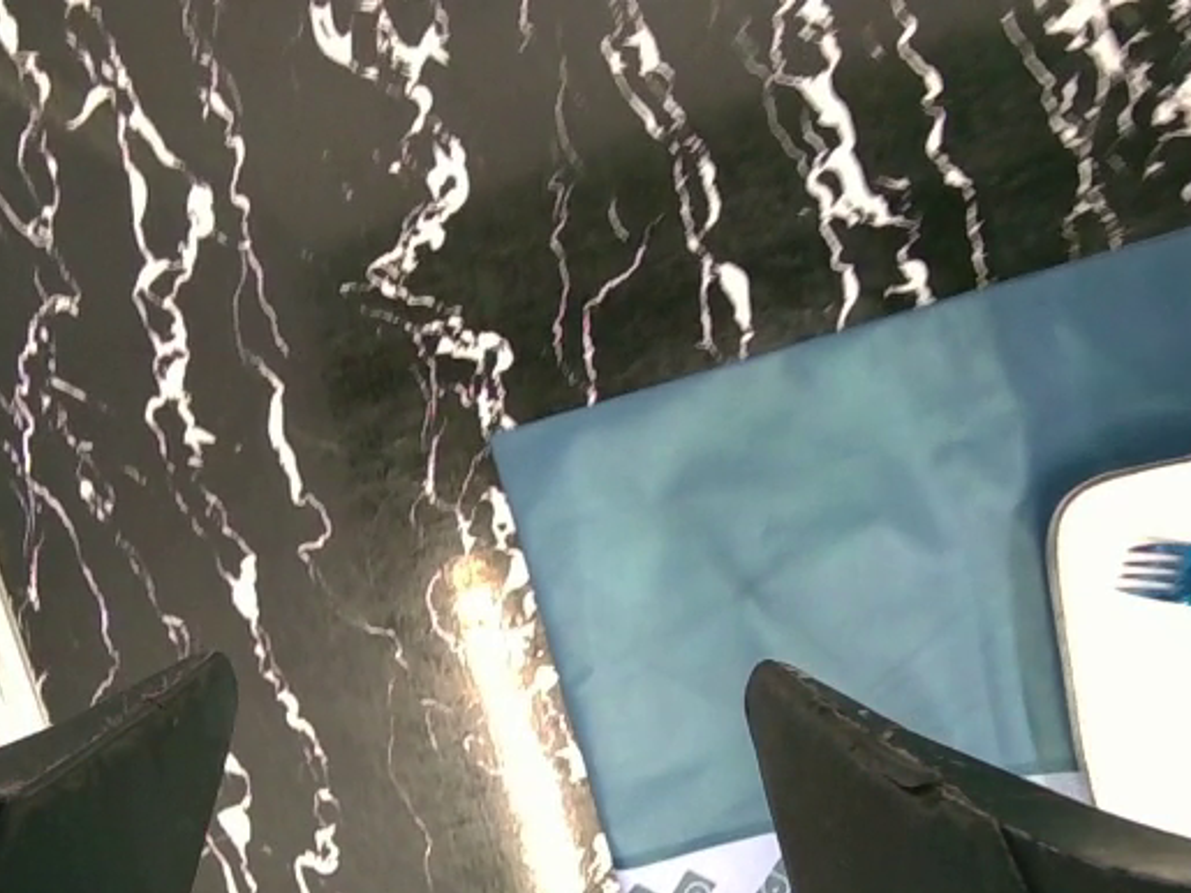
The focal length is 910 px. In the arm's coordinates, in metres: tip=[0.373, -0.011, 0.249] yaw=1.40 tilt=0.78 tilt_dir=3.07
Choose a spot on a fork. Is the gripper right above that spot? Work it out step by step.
Fork: pixel (1175, 572)
Where the gripper would land: (549, 560)
Error right in the picture: about 0.237 m
Error up in the picture: about 0.003 m
Picture right, in the arm's axes = (cos(yaw), sin(yaw)) = (cos(1.40), sin(1.40)) = (0.170, 0.985)
Picture up, in the arm's axes = (-sin(yaw), cos(yaw)) = (-0.985, 0.170)
Move = error right * picture right + error up * picture up = 0.237 * (0.170, 0.985) + 0.003 * (-0.985, 0.170) = (0.037, 0.234) m
New position = tip + move = (0.373, -0.011) + (0.037, 0.234) = (0.410, 0.223) m
Distance to move = sqrt(0.037^2 + 0.234^2) = 0.237 m
Lined up (within 0.02 m)? 0.237 >= 0.02, so no
